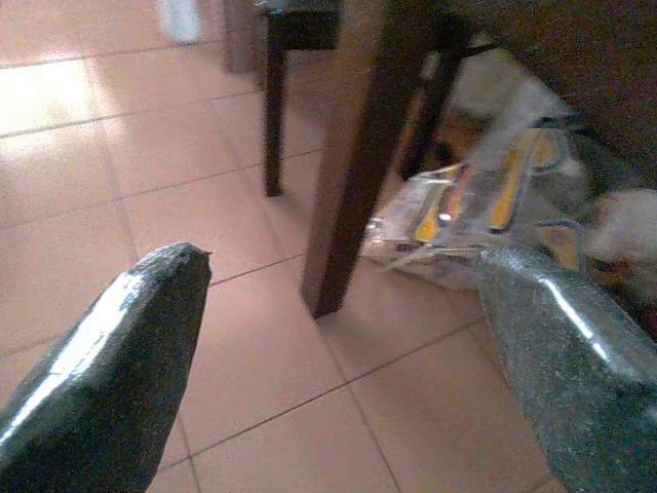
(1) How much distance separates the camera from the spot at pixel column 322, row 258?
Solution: Approx. 66.5 cm
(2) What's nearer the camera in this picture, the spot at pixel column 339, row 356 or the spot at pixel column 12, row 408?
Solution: The spot at pixel column 12, row 408
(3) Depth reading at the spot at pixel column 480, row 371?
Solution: Approx. 81.4 cm
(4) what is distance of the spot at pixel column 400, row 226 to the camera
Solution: Approx. 89.4 cm
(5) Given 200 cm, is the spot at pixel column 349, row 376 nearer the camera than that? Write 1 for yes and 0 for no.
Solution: 1
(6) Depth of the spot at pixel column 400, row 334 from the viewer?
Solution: Approx. 83.4 cm
